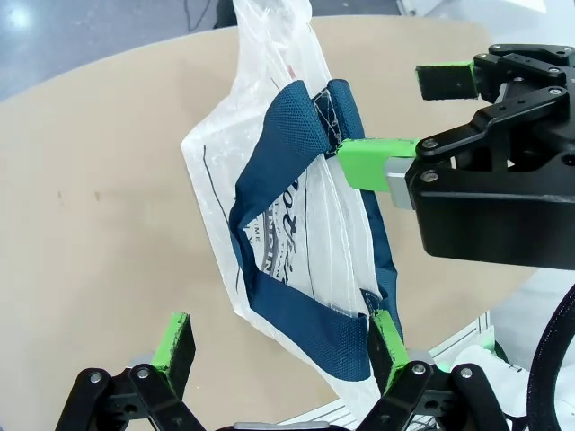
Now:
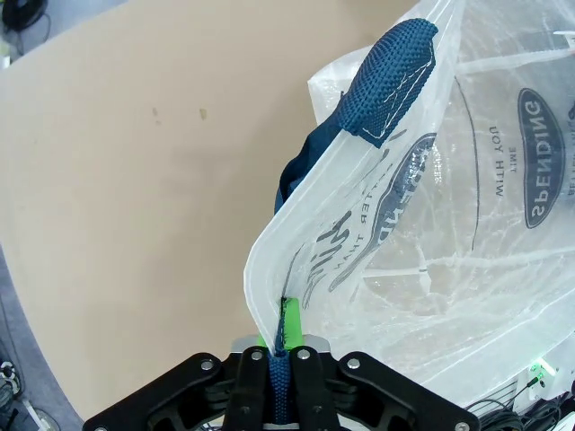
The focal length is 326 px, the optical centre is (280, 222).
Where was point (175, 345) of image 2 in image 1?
hidden
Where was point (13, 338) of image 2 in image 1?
out of view
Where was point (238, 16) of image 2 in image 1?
[124, 105]
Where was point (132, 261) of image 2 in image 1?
[52, 328]
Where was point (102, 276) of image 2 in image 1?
[29, 340]
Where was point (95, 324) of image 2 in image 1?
[29, 382]
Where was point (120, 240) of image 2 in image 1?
[40, 309]
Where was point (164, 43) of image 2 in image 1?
[63, 133]
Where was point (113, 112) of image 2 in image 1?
[25, 197]
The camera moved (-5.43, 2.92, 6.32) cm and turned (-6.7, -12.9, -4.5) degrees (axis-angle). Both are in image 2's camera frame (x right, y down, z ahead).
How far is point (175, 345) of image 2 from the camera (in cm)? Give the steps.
In image 1: hidden, so can't triangulate
Depth by eye ≈ 38.8 cm
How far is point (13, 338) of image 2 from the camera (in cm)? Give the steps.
In image 1: out of view, so can't triangulate
Depth by eye ≈ 112.0 cm
